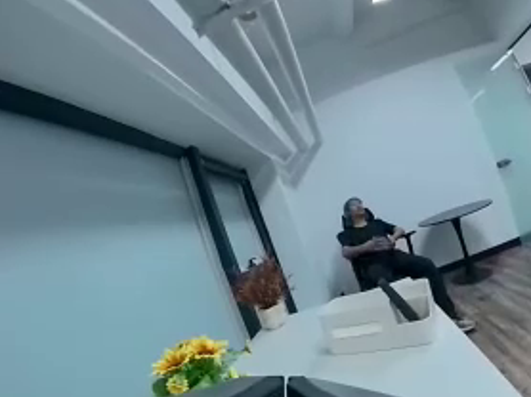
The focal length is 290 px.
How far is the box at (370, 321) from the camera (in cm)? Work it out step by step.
Real size ≈ 25.3 cm
Edges: (325, 332), (435, 307)
Size in pixels = sqrt((435 - 325)^2 + (332 - 307)^2) = 113 px
Depth = focal length * real size / size in pixels = 290 * 25.3 / 113 = 64.9 cm
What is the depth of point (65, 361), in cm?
69.9
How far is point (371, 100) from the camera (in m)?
3.29
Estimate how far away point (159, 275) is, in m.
1.23
